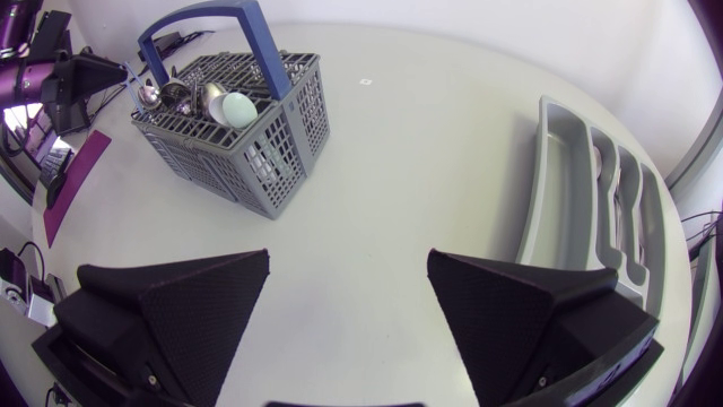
**Question:** Check which of the spot at pixel (x=392, y=352) and the spot at pixel (x=295, y=61) is farther from the camera.
**Answer:** The spot at pixel (x=295, y=61)

**Question:** Check which of the spot at pixel (x=157, y=111) and the spot at pixel (x=259, y=265) is farther from the camera.
**Answer:** The spot at pixel (x=157, y=111)

**Question:** Check which of the spot at pixel (x=541, y=111) and the spot at pixel (x=155, y=165) is farther from the camera.
**Answer:** The spot at pixel (x=155, y=165)

